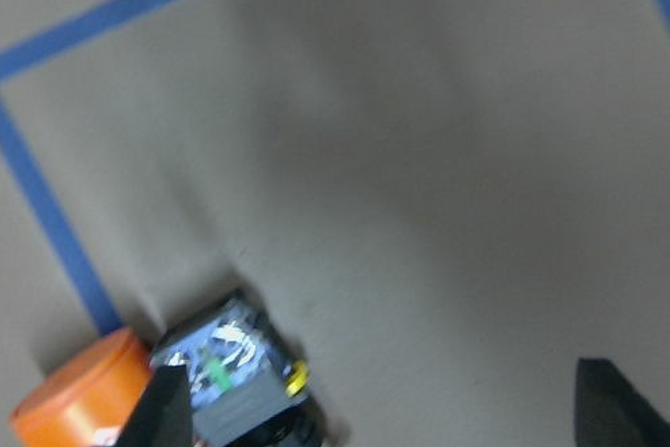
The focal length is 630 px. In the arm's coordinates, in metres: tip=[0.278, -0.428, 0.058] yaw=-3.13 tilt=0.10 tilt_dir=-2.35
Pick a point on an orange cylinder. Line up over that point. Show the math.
Orange cylinder: pixel (84, 402)
Going straight down, the gripper lands at: (349, 295)
Gap right in the picture ≈ -0.094 m
Gap up in the picture ≈ -0.031 m
Picture right, in the arm's axes = (cos(yaw), sin(yaw)) = (cos(-3.13), sin(-3.13)) = (-1.000, -0.012)
Picture up, in the arm's axes = (-sin(yaw), cos(yaw)) = (0.012, -1.000)
Move = gap right × picture right + gap up × picture up = -0.094 × (-1.000, -0.012) + (-0.031) × (0.012, -1.000) = (0.094, 0.032) m
New position = tip + move = (0.278, -0.428) + (0.094, 0.032) = (0.372, -0.396) m
Distance to move = √(0.094² + 0.032²) = 0.099 m
Lined up already (within 0.02 m)? 0.099 ≥ 0.02, so no
